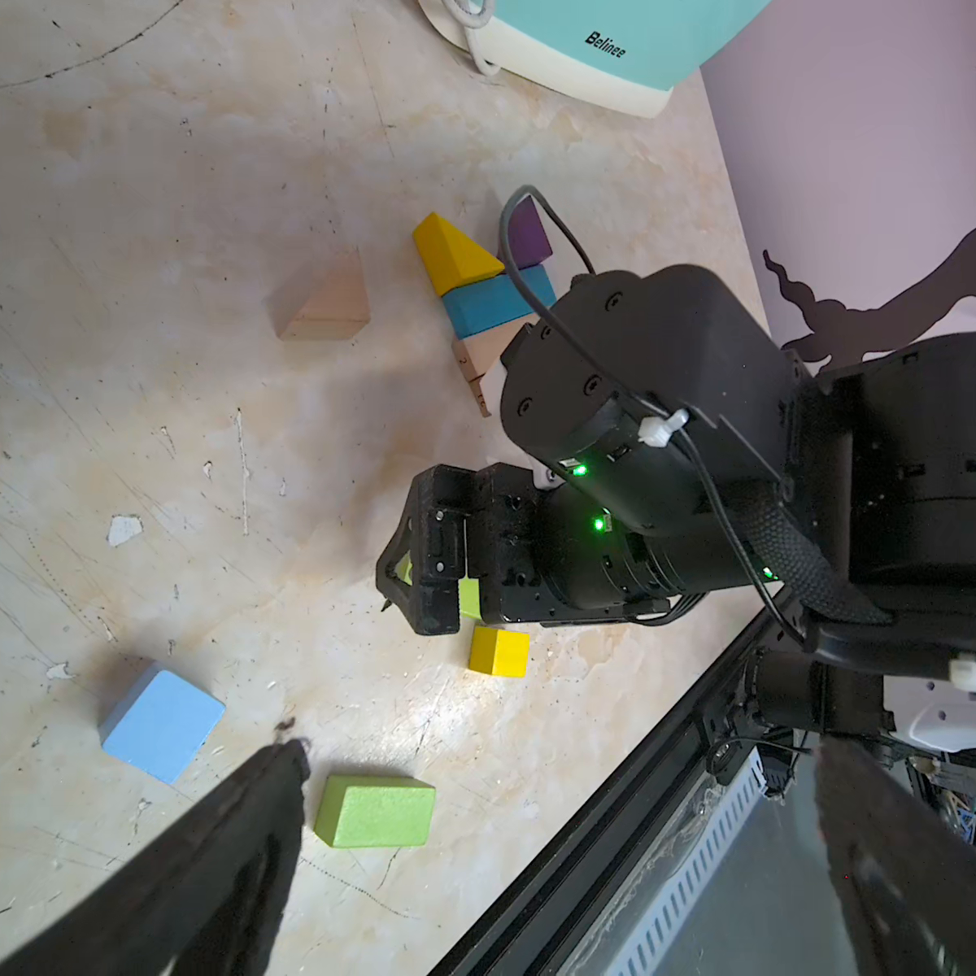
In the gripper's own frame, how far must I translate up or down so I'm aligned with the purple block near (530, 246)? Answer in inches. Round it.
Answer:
Up: 2 in
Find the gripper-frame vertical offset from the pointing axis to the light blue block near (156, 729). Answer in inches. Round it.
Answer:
Down: 4 in
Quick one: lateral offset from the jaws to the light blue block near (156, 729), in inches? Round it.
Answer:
Left: 6 in
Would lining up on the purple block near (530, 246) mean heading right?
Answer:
No
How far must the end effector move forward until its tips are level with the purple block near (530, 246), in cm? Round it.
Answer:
35 cm
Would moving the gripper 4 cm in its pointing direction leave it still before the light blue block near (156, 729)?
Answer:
Yes
